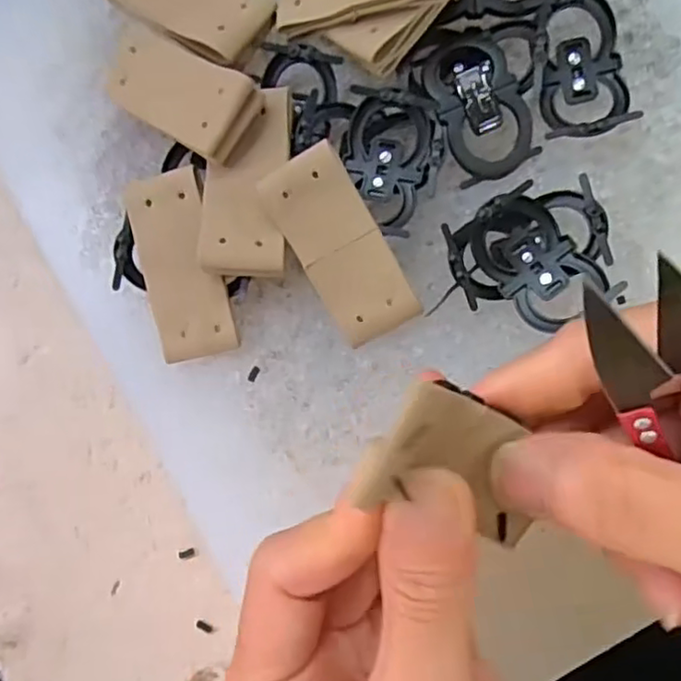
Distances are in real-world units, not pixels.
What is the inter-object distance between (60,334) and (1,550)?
0.086 meters

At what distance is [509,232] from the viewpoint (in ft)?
0.694

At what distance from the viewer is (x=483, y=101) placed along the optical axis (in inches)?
8.22

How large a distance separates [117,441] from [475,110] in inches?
6.91

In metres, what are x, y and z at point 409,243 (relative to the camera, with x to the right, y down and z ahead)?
(0.023, -0.032, 0.218)

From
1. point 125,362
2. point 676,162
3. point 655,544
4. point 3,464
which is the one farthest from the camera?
point 3,464

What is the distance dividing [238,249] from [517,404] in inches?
4.01

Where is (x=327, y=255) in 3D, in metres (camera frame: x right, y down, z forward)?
(-0.004, -0.027, 0.209)

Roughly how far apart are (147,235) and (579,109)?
5.87 inches

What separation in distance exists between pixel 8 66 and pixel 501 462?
0.238 meters

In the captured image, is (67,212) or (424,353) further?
(67,212)

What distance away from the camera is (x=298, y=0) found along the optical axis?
224 millimetres

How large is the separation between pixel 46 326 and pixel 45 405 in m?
0.031

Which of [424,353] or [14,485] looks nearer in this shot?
[424,353]

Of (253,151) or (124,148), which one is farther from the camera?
(124,148)

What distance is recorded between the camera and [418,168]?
0.703 ft

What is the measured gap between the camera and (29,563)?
0.250 metres

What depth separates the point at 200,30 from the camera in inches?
8.90

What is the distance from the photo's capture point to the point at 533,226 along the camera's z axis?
0.683 feet

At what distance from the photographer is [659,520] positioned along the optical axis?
0.411ft

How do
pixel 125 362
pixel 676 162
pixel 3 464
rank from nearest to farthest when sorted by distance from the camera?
pixel 676 162, pixel 125 362, pixel 3 464

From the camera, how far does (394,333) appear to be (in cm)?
21.8

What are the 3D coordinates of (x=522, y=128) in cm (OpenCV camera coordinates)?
(5.9, -6.8, 21.1)
